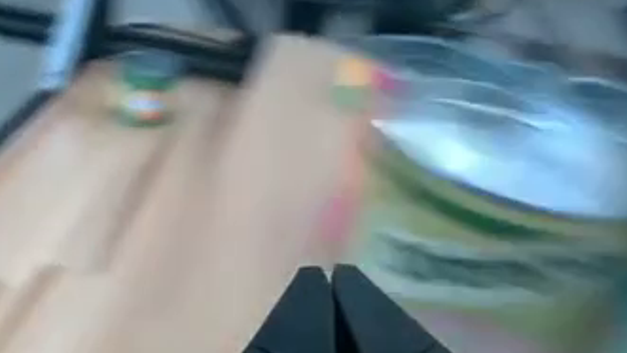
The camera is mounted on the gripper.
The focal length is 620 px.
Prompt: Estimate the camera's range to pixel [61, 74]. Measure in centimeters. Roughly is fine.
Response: 67 centimeters

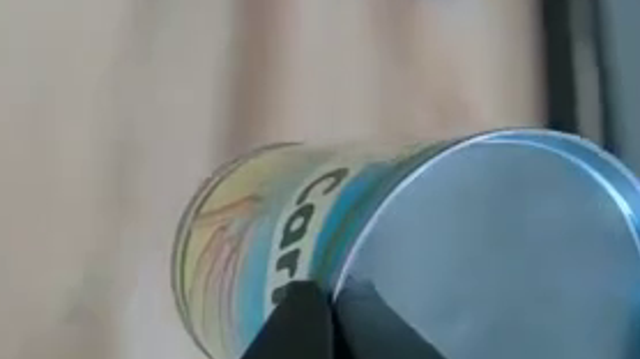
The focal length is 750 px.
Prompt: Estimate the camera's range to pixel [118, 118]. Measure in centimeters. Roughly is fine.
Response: 40 centimeters

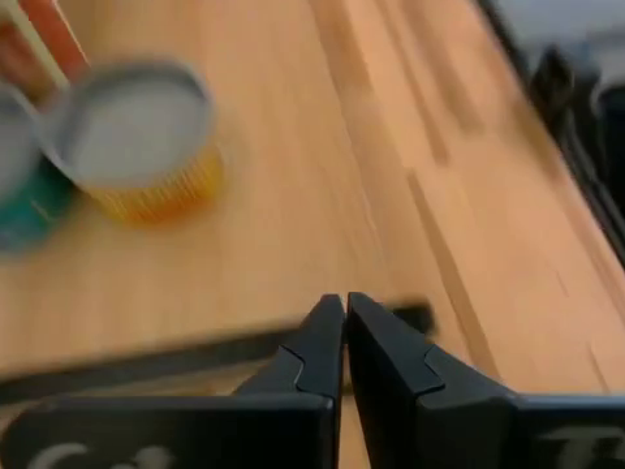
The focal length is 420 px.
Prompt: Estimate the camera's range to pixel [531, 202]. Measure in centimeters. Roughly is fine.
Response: 36 centimeters

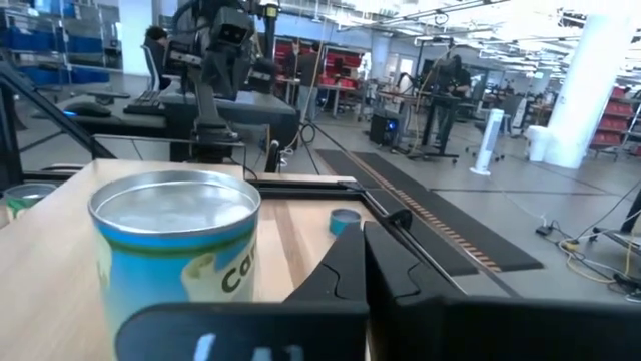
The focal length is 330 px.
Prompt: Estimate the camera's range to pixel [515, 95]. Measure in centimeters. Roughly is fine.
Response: 528 centimeters

